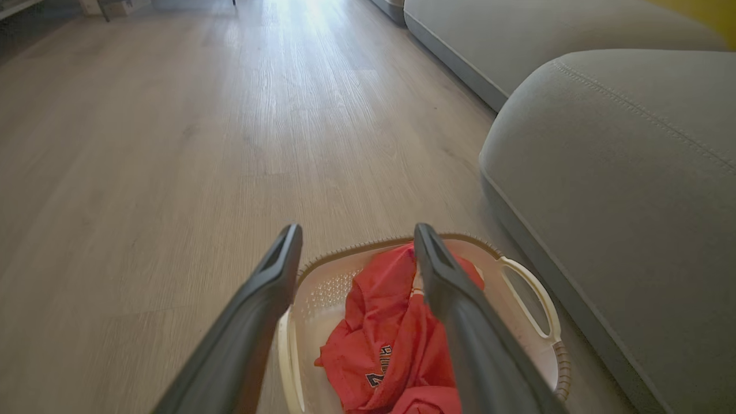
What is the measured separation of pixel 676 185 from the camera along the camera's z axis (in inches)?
11.14

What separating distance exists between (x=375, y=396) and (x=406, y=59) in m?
1.312

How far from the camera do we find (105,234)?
54.5 cm

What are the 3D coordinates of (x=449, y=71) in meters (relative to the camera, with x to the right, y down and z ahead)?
(0.349, -0.587, 1.198)

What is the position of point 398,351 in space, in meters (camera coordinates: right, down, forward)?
(0.035, 0.169, 0.334)

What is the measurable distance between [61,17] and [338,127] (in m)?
2.068

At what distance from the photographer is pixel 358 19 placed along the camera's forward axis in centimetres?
168.2

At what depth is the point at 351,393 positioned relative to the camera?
0.315 meters

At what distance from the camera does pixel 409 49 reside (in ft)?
4.472

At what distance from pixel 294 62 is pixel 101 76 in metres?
0.730

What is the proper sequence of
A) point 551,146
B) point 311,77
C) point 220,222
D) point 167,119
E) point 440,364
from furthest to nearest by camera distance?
point 311,77
point 167,119
point 220,222
point 551,146
point 440,364

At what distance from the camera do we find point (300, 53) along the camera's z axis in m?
1.249

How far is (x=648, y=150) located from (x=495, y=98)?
64.8 cm

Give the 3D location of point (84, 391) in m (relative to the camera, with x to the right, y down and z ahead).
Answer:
(-0.399, 0.261, 0.372)

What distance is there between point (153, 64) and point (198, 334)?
1.192 metres

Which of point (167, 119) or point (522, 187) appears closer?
point (522, 187)

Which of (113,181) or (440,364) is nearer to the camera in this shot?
(440,364)

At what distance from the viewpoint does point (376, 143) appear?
2.644 ft

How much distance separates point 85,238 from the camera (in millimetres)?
537

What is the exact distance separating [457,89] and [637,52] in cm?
72.5

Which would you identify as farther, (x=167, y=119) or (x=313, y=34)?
(x=313, y=34)

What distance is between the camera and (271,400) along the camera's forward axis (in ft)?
1.260

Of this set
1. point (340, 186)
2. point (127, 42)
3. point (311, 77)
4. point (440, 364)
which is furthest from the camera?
point (127, 42)
